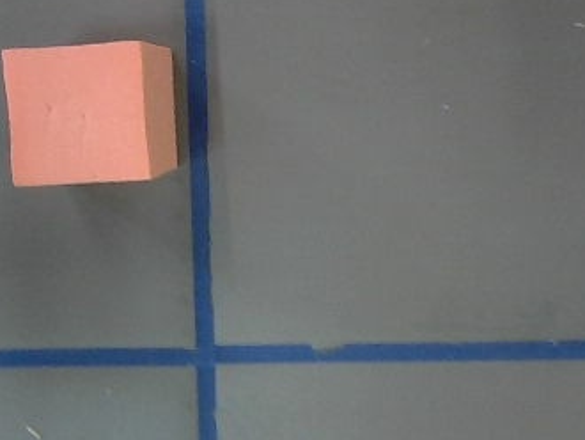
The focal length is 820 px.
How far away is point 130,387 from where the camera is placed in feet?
1.396

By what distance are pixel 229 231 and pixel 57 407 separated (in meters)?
0.130

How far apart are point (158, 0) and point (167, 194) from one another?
95 mm

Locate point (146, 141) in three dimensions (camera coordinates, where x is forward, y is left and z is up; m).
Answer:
(0.346, 0.062, 0.033)

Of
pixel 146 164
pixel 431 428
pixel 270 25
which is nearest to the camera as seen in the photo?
pixel 146 164

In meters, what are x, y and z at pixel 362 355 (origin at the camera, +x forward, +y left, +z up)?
(0.417, -0.035, -0.068)

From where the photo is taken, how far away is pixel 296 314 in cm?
41.5

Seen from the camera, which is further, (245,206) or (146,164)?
(245,206)

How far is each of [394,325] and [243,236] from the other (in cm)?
8.7

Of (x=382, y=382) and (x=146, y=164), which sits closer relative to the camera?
(x=146, y=164)

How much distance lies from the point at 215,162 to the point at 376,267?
95mm

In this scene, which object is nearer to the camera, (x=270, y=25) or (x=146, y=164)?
(x=146, y=164)

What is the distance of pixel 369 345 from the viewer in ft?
1.365

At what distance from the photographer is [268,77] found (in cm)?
39.8

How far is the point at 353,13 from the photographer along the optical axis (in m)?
0.391

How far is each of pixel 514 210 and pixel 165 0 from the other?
197 millimetres

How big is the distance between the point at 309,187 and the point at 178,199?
6.6cm

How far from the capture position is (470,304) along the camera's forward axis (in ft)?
1.347

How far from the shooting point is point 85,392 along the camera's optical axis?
1.401ft

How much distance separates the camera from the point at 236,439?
16.81 inches

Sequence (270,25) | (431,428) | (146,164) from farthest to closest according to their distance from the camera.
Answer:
(431,428) → (270,25) → (146,164)

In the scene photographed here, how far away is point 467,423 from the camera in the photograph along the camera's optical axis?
420 mm

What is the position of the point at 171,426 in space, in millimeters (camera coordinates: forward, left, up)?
(428, 63, -107)
